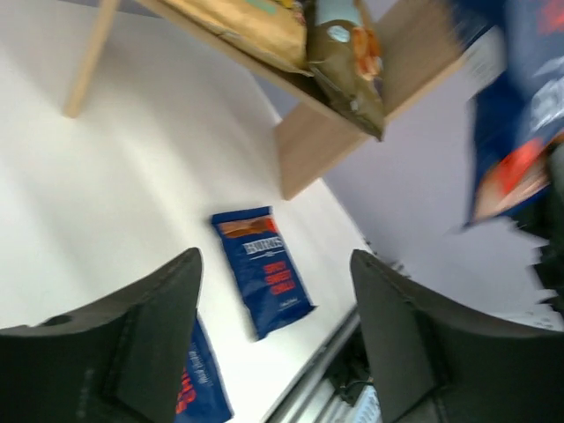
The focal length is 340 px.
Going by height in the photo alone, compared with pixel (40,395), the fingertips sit higher.
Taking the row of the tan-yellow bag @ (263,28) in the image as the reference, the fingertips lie below it.
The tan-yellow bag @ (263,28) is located 13.0 inches from the end effector's fingertips.
